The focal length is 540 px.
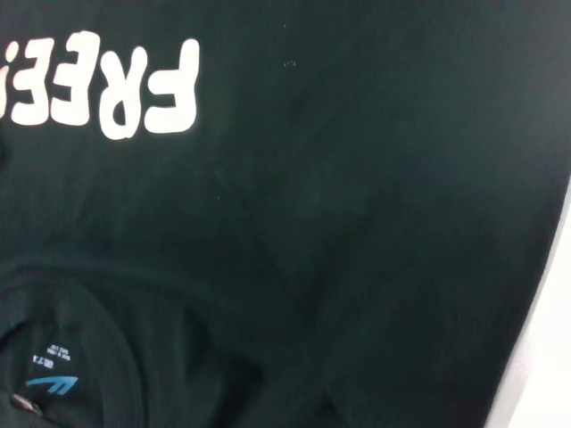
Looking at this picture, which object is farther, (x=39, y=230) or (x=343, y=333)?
(x=39, y=230)

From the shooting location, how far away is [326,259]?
228mm

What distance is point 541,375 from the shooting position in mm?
186

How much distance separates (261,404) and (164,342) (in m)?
0.062

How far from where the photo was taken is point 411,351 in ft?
0.681

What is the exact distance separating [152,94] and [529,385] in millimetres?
220

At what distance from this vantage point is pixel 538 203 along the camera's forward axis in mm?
189

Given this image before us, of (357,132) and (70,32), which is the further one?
(70,32)

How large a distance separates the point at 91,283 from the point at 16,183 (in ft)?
0.306

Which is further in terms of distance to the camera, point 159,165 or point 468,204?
point 159,165

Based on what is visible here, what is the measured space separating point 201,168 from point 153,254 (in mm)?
51

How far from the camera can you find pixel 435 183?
207 mm

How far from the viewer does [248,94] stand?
0.254 meters

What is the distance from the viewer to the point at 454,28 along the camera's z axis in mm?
208

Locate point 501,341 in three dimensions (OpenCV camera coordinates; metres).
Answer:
(0.074, 0.045, 0.193)

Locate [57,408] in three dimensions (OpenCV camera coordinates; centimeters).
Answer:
(-12.9, 10.7, 30.2)

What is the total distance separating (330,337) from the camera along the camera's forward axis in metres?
0.225

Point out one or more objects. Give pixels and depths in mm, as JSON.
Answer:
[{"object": "small blue neck label", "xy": [62, 384], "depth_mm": 305}]
